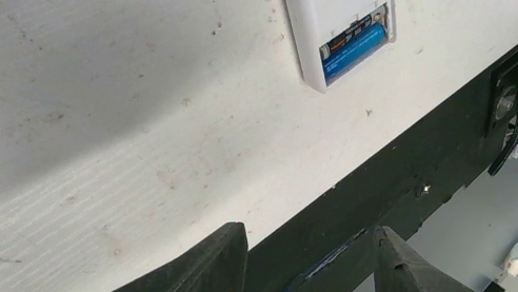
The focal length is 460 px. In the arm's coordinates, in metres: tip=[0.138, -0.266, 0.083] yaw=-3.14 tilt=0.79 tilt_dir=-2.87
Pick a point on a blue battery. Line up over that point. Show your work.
Blue battery: at (372, 37)
Going straight down, the gripper lands at: (188, 137)
Error right in the image ≈ 0.097 m
Error up in the image ≈ 0.020 m
Image right, in the arm's axes = (cos(yaw), sin(yaw)) = (cos(-3.14), sin(-3.14)) = (-1.000, -0.002)
Image up, in the arm's axes = (-sin(yaw), cos(yaw)) = (0.002, -1.000)
Move = error right × image right + error up × image up = 0.097 × (-1.000, -0.002) + 0.020 × (0.002, -1.000) = (-0.097, -0.020) m
Goal = tip + move = (0.138, -0.266) + (-0.097, -0.020) = (0.041, -0.286) m
Distance to move = √((-0.097)² + (-0.020)²) = 0.099 m
Lined up before moving (within 0.02 m)? 0.099 ≥ 0.02, so no
